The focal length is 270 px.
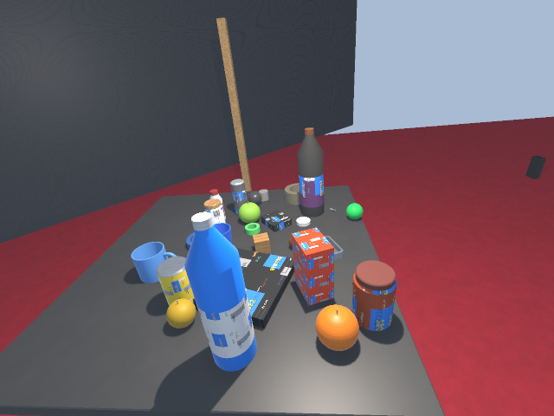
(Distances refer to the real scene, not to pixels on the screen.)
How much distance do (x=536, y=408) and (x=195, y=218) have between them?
143.0 centimetres

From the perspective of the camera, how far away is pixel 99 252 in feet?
7.285

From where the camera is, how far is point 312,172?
0.916 m

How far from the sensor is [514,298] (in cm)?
143.8

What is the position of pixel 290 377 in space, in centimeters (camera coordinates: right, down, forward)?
(2.4, 30.7, 49.1)

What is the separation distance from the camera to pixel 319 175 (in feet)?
3.055

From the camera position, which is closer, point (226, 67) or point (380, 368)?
point (380, 368)

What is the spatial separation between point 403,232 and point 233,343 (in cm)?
190.0

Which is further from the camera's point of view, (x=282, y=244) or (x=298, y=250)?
(x=282, y=244)

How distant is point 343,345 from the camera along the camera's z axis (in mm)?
492

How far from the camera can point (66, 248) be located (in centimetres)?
233.1

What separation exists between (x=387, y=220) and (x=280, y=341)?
1.918 metres

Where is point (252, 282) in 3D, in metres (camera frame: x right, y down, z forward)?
(-0.062, 0.188, 0.678)

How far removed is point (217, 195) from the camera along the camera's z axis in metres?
0.996

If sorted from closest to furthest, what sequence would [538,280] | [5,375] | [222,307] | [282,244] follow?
[222,307], [5,375], [282,244], [538,280]

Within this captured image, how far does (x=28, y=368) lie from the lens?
0.557 meters

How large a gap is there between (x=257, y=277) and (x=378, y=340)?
0.308 metres

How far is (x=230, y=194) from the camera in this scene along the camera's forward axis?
1.254 m

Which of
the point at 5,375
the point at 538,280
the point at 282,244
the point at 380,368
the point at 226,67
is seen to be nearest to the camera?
the point at 380,368

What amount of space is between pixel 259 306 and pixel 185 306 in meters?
0.162

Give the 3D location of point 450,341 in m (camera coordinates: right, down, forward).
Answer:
(0.808, 0.622, 1.259)

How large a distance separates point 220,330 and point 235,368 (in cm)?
10.8
